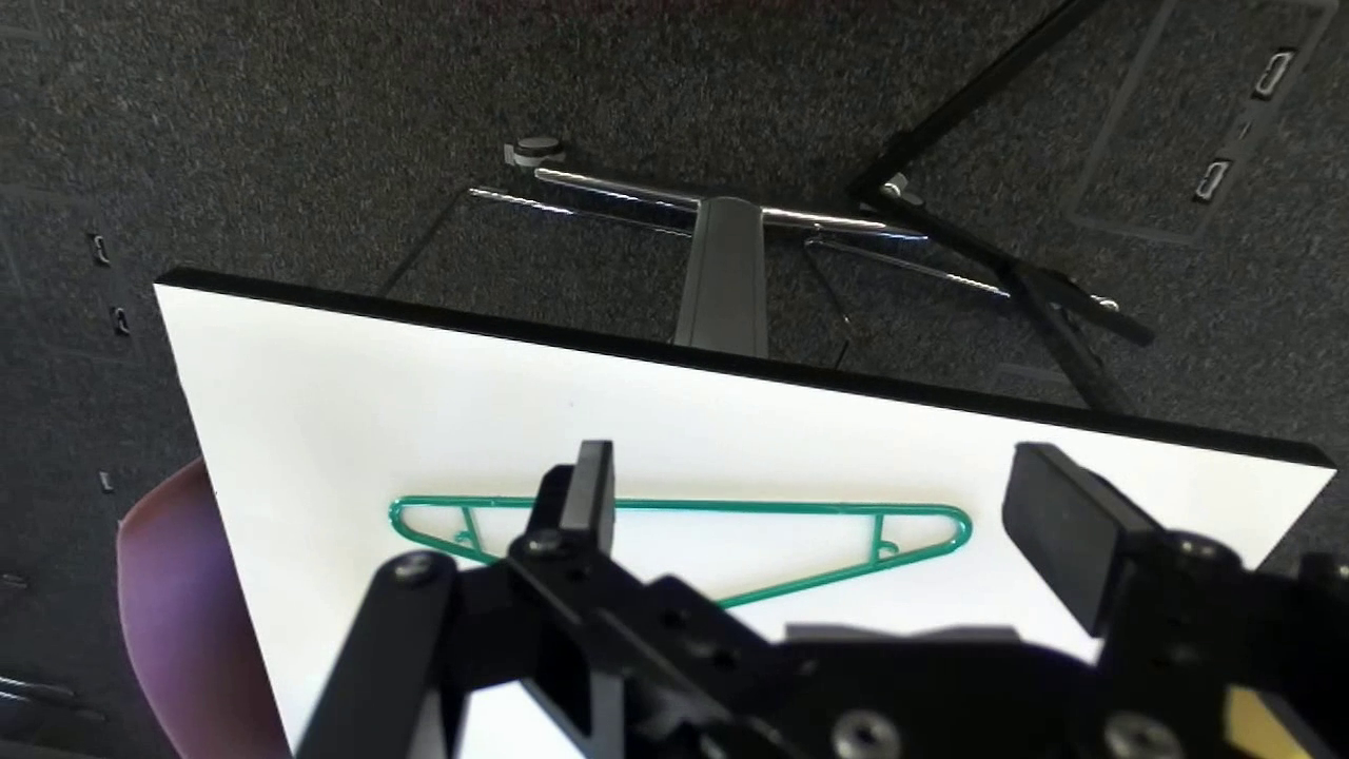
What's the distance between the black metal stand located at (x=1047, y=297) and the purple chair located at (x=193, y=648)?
They're about 44.1 in apart.
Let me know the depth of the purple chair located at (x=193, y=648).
Roughly 26.3 in.
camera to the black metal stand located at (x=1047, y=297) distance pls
Maybe 41.0 in.
